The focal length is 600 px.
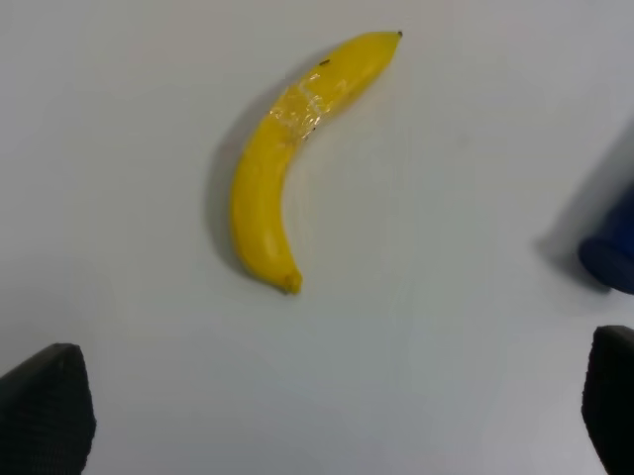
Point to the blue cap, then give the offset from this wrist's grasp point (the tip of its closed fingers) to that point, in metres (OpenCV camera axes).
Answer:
[611,252], offset (0.164, -0.020, 0.232)

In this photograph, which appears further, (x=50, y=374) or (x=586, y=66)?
(x=586, y=66)

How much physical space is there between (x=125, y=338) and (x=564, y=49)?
343mm

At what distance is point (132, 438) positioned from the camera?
0.34m

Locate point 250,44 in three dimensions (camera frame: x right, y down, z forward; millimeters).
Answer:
(-46, -128, 397)

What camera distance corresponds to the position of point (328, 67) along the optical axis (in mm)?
372

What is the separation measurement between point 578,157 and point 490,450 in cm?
19.6

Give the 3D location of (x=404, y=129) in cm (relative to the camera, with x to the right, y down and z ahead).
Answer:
(5.5, -7.2, 39.6)

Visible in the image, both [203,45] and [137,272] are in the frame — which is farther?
[203,45]

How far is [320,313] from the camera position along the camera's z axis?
36.4cm

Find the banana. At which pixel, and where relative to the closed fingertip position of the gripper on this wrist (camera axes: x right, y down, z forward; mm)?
(287,147), offset (-23, -82, 240)

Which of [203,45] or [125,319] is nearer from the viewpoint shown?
[125,319]

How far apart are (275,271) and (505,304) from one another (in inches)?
5.70

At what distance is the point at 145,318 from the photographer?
35.4 cm

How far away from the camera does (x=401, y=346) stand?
365mm

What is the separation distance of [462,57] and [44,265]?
296mm

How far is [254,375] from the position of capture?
353 millimetres

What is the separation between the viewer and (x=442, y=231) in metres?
0.38

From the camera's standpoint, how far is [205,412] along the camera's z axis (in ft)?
1.14
